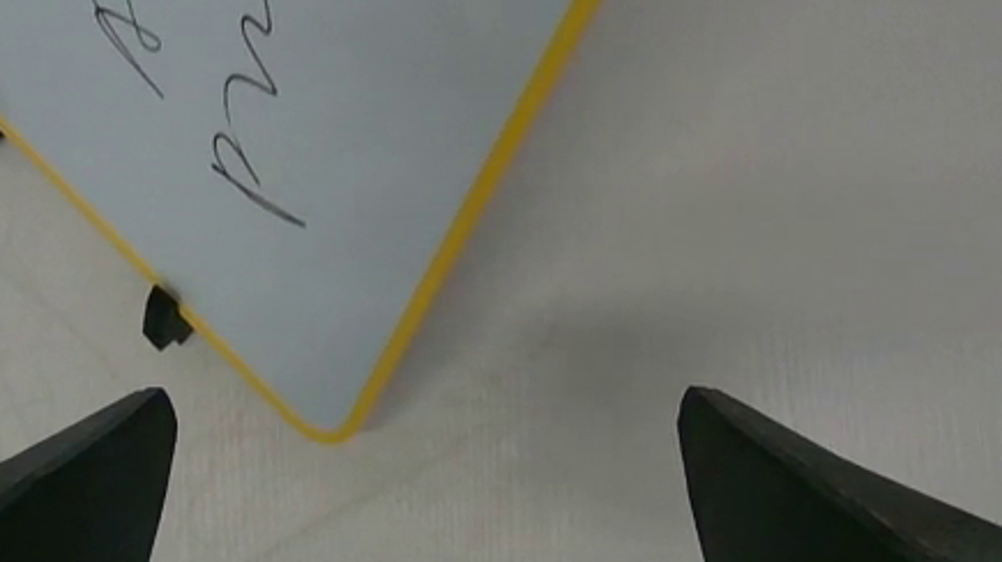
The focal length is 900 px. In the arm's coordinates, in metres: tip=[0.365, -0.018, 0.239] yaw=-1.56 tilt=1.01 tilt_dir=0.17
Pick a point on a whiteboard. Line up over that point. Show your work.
Whiteboard: pixel (293, 19)
Where the gripper would land: (565, 409)
Offset right in the picture: about -0.070 m
Offset up in the picture: about 0.122 m
Picture right, in the arm's axes = (cos(yaw), sin(yaw)) = (cos(-1.56), sin(-1.56)) = (0.011, -1.000)
Picture up, in the arm's axes = (-sin(yaw), cos(yaw)) = (1.000, 0.011)
Move = offset right * picture right + offset up * picture up = -0.070 * (0.011, -1.000) + 0.122 * (1.000, 0.011) = (0.121, 0.071) m
New position = tip + move = (0.365, -0.018) + (0.121, 0.071) = (0.486, 0.053) m
Distance to move = sqrt(0.121^2 + 0.071^2) = 0.140 m
Lined up before moving (within 0.02 m)? 0.140 >= 0.02, so no
